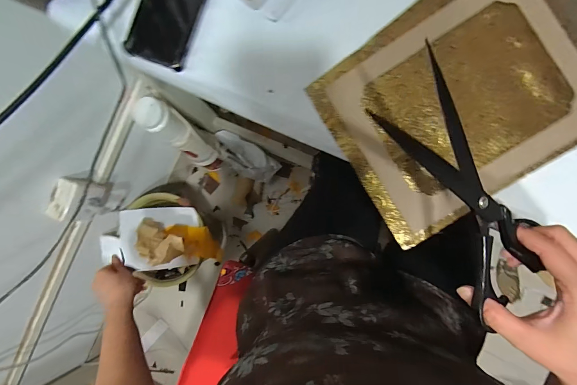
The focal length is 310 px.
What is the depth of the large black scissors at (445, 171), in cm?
23.7
